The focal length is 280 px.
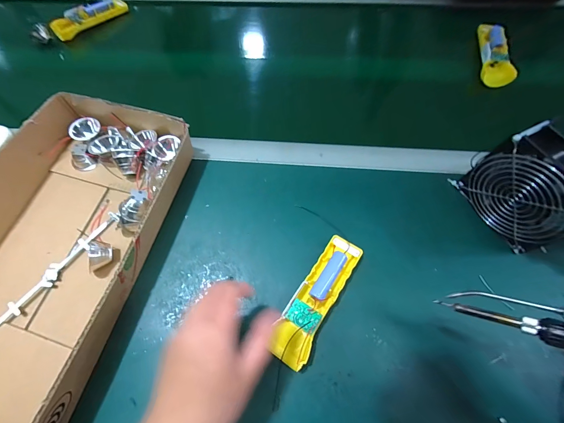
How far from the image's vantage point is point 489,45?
0.526 m

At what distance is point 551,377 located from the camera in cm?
31.0

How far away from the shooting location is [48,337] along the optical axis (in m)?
0.321

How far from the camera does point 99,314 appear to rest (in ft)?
0.942

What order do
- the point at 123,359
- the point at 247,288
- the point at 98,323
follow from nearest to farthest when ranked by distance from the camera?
the point at 247,288
the point at 98,323
the point at 123,359

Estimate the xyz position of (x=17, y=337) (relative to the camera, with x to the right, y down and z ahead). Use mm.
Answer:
(-320, 151, 317)

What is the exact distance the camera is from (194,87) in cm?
116.3

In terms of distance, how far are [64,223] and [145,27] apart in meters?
0.841

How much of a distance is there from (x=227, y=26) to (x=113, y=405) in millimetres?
1210

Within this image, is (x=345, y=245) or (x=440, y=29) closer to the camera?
(x=345, y=245)

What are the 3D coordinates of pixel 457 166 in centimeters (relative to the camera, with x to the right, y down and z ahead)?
(26.0, -6.8, 42.6)

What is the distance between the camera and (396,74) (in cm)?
89.0

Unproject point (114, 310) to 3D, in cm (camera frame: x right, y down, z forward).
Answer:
(-20.2, 11.8, 32.2)

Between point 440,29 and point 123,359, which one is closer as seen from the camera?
point 123,359

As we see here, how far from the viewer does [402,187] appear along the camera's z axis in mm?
425

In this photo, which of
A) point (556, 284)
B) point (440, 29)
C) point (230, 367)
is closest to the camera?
point (230, 367)

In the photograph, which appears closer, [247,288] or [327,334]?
[247,288]

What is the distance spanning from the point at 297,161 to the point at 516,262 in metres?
0.319

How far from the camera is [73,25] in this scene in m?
0.555

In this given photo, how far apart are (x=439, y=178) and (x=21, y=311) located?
597mm

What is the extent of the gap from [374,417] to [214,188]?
0.345 meters

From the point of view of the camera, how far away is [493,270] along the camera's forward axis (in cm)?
36.9

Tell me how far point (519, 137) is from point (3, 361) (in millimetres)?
634
